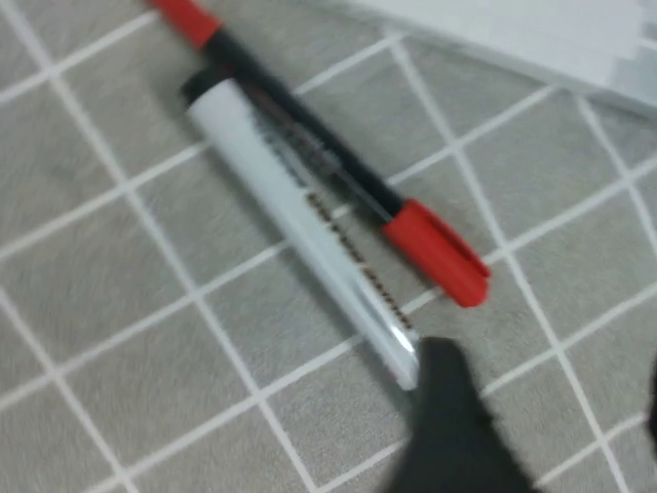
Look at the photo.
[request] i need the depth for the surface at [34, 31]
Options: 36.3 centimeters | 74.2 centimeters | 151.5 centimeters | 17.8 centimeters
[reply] 17.8 centimeters
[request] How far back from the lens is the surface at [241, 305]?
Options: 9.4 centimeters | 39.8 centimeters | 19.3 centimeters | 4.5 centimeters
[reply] 19.3 centimeters
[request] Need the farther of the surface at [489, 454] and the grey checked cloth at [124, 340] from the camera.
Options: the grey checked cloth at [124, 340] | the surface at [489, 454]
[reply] the grey checked cloth at [124, 340]
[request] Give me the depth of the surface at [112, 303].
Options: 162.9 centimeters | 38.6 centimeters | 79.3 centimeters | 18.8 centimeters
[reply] 18.8 centimeters
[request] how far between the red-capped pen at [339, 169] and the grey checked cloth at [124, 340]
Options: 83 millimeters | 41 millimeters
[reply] 83 millimeters
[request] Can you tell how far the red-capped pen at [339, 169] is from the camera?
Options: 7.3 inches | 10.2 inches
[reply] 7.3 inches
